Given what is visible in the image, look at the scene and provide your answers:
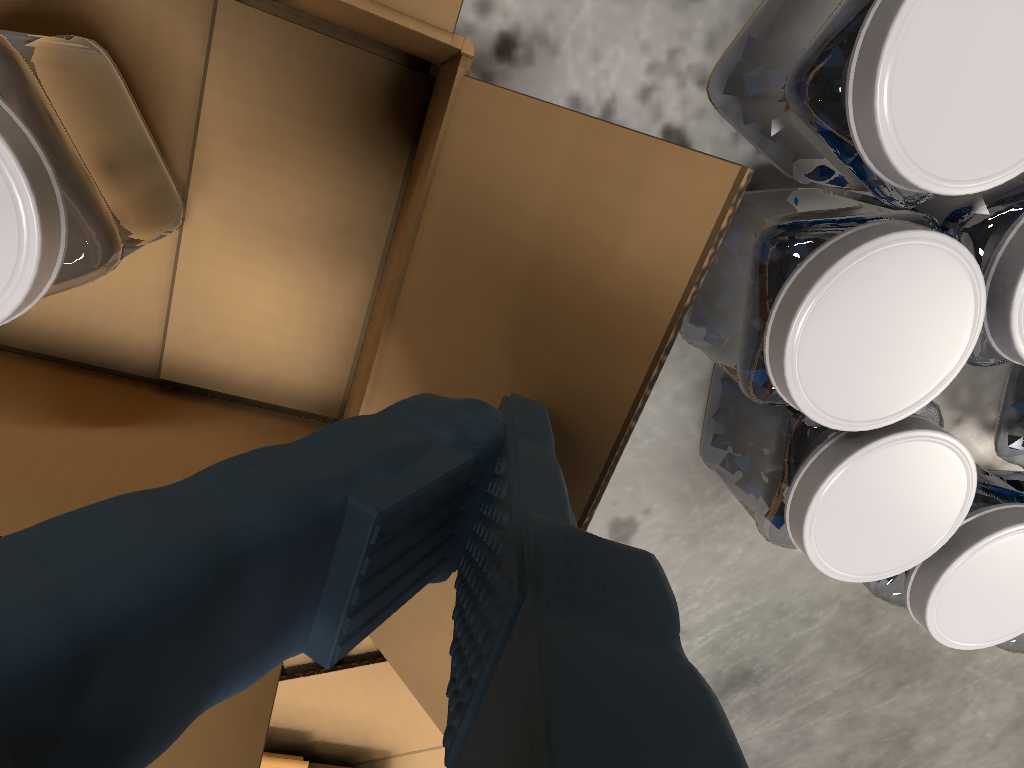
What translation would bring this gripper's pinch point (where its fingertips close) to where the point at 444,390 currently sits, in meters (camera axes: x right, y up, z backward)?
(-0.010, 0.014, -0.021)

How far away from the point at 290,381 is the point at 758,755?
1.458ft

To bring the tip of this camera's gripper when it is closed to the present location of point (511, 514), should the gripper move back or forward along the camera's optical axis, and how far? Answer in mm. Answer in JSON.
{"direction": "back", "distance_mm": 51}

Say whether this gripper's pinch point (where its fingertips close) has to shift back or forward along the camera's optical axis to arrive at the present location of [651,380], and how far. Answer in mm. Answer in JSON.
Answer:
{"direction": "back", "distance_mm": 19}

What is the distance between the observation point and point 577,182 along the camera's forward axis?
13.4 cm

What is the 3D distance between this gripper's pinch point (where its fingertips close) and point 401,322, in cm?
5.1

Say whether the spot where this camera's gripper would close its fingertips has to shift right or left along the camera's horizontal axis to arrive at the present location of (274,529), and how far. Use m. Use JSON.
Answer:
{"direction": "left", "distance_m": 0.020}

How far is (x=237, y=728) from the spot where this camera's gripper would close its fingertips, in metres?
0.103

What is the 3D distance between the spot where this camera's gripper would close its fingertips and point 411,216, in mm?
79

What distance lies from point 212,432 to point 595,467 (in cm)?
19.6

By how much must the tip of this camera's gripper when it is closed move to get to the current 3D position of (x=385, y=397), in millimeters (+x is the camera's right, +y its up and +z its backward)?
(-29, 12, -38)

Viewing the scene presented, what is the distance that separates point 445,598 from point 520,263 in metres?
0.089

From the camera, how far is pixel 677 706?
0.206ft

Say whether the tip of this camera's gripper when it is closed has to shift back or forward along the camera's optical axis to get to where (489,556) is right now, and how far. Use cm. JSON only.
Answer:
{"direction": "back", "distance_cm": 4.6}

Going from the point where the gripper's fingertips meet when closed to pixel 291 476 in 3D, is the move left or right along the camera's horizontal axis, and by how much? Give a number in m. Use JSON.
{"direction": "left", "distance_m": 0.021}

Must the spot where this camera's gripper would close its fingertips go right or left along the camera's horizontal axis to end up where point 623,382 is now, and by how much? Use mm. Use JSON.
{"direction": "right", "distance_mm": 30}

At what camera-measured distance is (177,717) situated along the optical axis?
0.071 metres

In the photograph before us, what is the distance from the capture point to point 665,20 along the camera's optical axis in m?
0.259

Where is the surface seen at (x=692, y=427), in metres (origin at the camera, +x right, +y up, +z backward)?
(0.098, -0.024, -0.345)

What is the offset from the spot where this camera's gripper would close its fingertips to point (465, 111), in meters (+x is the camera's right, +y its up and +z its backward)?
(-0.004, 0.082, -0.011)
